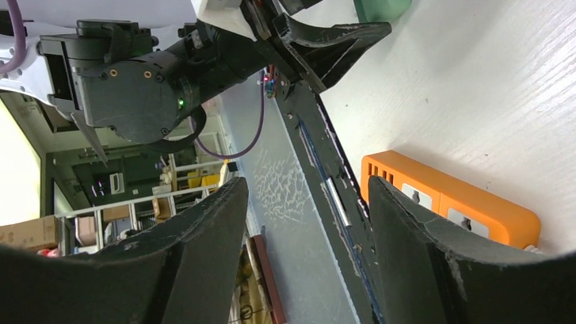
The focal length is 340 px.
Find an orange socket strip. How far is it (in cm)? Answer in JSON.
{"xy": [478, 210], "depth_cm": 22.7}
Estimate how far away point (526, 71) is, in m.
0.21
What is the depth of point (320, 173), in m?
0.49
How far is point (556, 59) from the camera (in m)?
0.20
